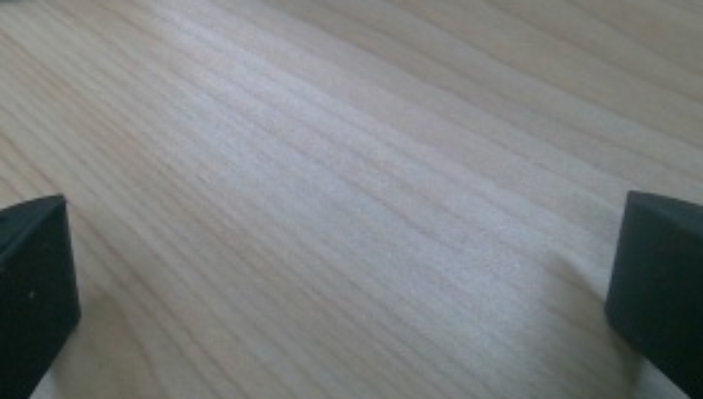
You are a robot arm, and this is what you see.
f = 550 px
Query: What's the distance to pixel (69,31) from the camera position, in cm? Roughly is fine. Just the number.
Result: 14
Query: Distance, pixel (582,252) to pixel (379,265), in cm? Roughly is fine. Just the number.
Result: 4
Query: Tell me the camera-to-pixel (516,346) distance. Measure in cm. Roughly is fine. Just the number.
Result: 12
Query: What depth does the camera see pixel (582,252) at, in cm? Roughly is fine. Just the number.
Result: 13
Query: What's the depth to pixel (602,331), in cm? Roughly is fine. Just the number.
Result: 12
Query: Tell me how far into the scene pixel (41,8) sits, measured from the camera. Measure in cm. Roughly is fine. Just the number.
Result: 14
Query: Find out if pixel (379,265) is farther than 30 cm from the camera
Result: no
